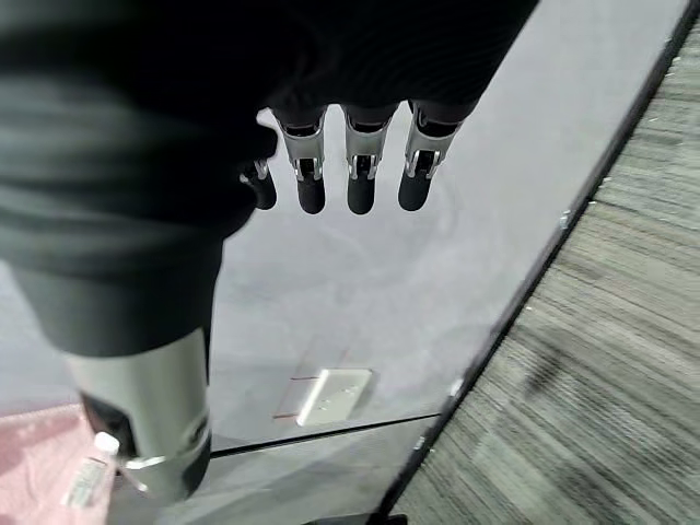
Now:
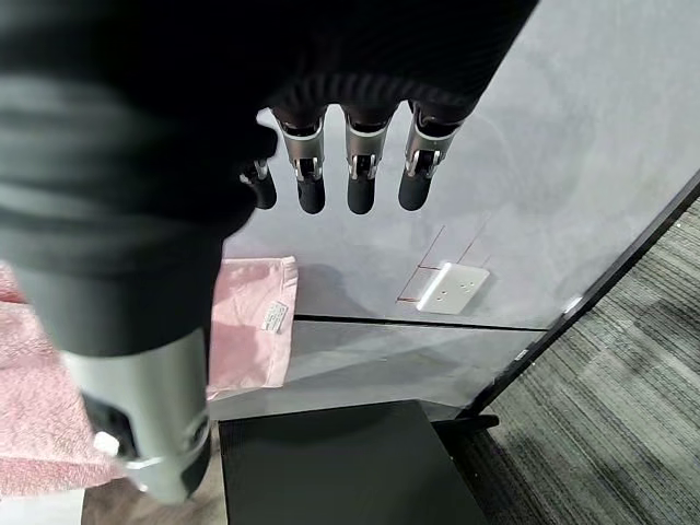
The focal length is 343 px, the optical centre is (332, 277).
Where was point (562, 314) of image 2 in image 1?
[449, 397]
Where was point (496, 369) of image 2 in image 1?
[397, 463]
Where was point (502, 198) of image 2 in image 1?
[370, 302]
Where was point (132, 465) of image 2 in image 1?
on the gripper
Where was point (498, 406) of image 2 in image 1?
[405, 503]
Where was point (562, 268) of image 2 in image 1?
[439, 357]
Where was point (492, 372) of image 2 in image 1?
[395, 467]
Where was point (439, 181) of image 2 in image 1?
[300, 292]
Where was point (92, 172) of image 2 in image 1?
on the gripper
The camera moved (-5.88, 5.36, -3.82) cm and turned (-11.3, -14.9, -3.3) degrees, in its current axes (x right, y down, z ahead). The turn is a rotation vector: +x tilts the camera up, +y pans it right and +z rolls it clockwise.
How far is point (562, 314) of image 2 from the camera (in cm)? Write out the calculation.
Match in image 1: (449, 397)
Lens distortion: small
With the camera's turn undone = (449, 397) rotated by (11.3, 14.9, 3.3) degrees = (545, 345)
Parallax in y = 345 - 314 = 31 px
Pixels from centre = 345 - 277 = 68 px
Depth = (focal length * move down - pixels from centre * move ahead) / parallax = (343 * 5.36 - 68 * (-3.82)) / 31 = (1838.48 - (-259.76)) / 31 = 2098.24 / 31 = 67.7 cm
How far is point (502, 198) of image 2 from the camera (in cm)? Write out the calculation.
Match in image 1: (370, 302)
Lens distortion: small
With the camera's turn undone = (370, 302) rotated by (11.3, 14.9, 3.3) degrees = (466, 238)
Parallax in y = 238 - 198 = 40 px
Pixels from centre = 238 - 277 = -39 px
Depth = (focal length * move down - pixels from centre * move ahead) / parallax = (343 * 5.36 - (-39) * (-3.82)) / 40 = (1838.48 - 148.98) / 40 = 1689.5 / 40 = 42.2 cm
